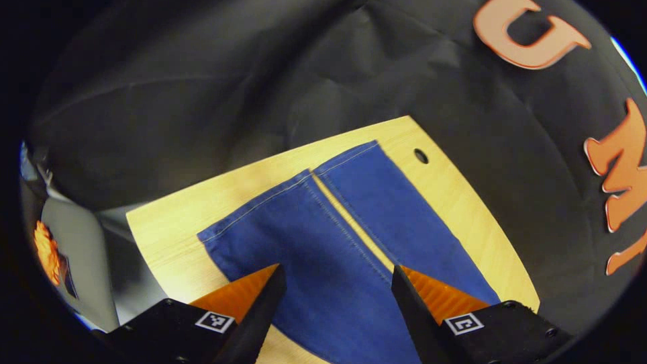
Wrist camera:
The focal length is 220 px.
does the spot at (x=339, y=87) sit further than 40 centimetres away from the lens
yes

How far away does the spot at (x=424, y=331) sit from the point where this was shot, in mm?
It's 67 millimetres away.

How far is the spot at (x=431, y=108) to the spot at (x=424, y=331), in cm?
About 75.4 centimetres, straight-line.

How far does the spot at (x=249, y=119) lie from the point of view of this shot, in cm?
It's about 81.5 centimetres away.

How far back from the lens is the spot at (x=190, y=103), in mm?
The depth is 523 millimetres.

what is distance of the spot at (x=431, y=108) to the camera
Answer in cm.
Estimated at 63.8 centimetres.

